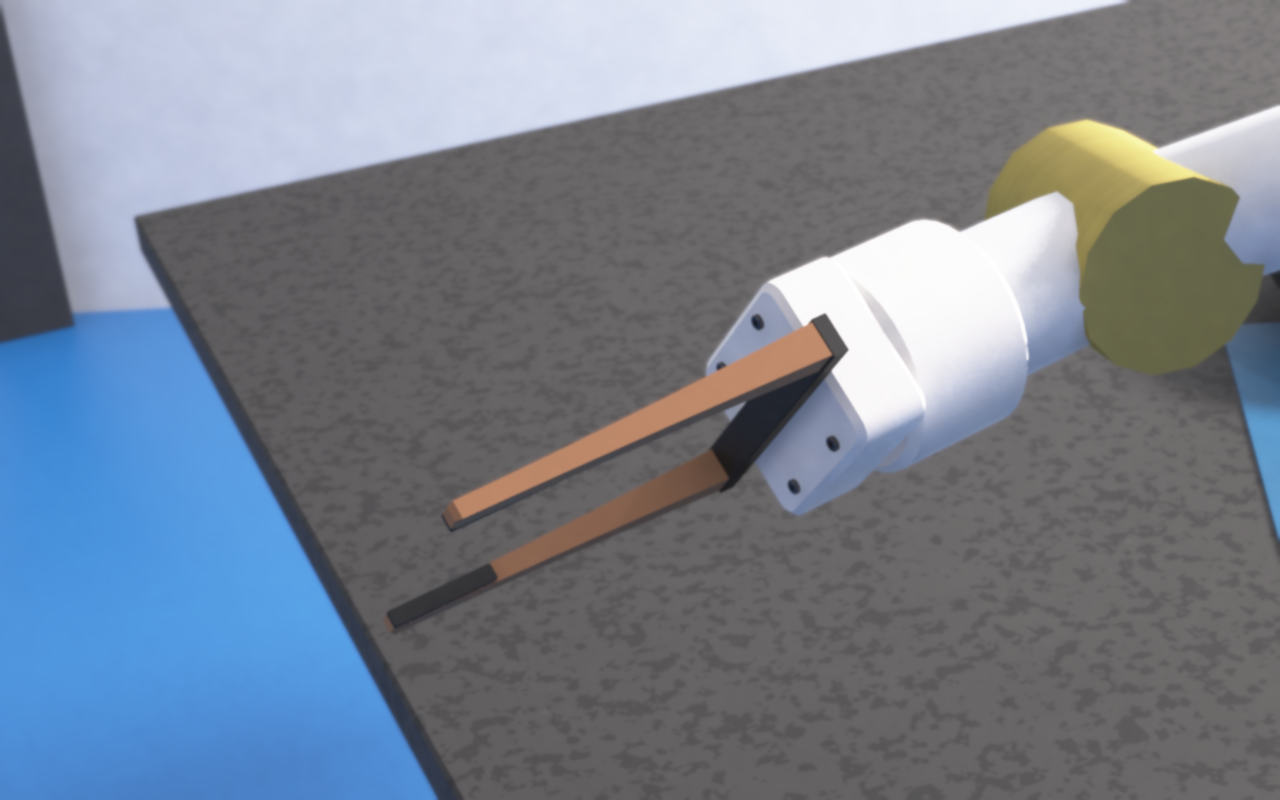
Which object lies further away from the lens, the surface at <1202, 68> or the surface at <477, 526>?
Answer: The surface at <1202, 68>.
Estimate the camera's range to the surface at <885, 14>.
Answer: 3.61 meters.
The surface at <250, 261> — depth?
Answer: 1.46 meters.
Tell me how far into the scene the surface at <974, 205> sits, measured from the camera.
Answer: 1.40 meters.
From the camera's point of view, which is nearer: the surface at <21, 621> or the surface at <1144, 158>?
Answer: The surface at <1144, 158>.
